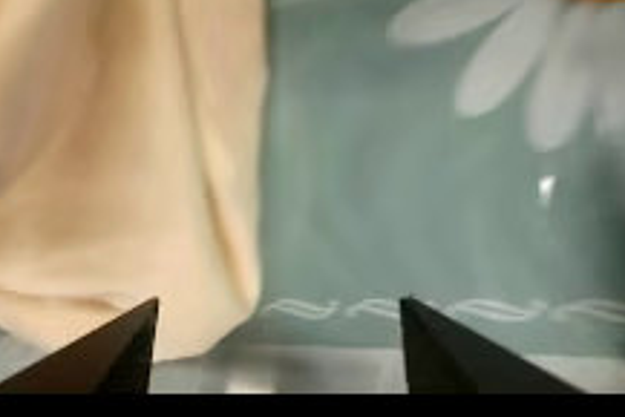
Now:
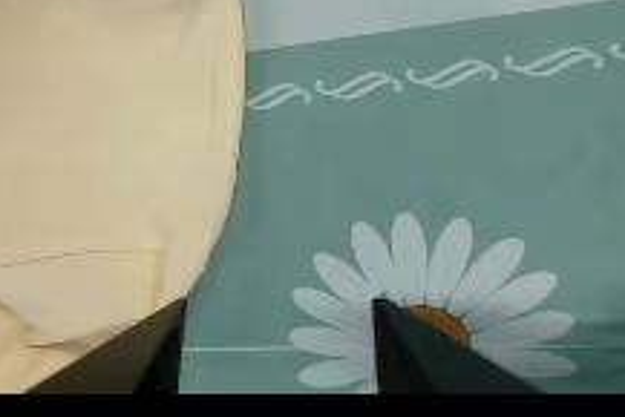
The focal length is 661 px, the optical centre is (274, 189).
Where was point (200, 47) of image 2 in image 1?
out of view
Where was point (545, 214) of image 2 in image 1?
out of view
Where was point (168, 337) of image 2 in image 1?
on the gripper
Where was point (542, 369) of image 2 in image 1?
out of view
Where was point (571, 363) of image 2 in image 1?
out of view
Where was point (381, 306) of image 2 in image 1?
on the gripper
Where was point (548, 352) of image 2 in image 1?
out of view
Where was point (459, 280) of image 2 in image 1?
out of view
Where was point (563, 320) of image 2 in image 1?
out of view
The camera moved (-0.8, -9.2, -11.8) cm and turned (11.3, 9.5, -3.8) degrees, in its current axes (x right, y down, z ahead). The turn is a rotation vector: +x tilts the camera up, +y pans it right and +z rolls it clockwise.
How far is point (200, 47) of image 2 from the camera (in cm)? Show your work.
Same point in image 1: out of view, so can't triangulate
Estimated depth ≈ 27.0 cm
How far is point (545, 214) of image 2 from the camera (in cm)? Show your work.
Same point in image 1: out of view, so can't triangulate
Estimated depth ≈ 25.8 cm
